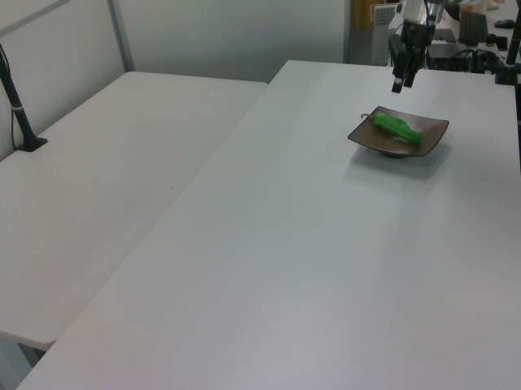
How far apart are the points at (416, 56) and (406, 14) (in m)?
0.102
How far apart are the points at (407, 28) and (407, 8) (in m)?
0.045
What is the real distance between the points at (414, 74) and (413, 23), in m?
0.128
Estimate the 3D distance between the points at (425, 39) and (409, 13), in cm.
7.1
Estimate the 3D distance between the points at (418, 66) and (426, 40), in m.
0.089
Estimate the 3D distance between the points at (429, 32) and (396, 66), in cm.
10.6
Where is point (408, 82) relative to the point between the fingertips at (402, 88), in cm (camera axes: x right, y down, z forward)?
2.3, -2.3, 3.0
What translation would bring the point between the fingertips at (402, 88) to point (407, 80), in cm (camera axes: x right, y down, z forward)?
2.1, -2.8, 3.0
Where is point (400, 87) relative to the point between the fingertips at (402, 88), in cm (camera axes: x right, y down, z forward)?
-1.8, 0.6, -4.9
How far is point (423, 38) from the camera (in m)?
1.170
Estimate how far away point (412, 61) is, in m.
1.199
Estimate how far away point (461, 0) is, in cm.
104.9
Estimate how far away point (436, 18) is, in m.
1.147
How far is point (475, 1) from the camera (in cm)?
107.9
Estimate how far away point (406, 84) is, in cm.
129.8
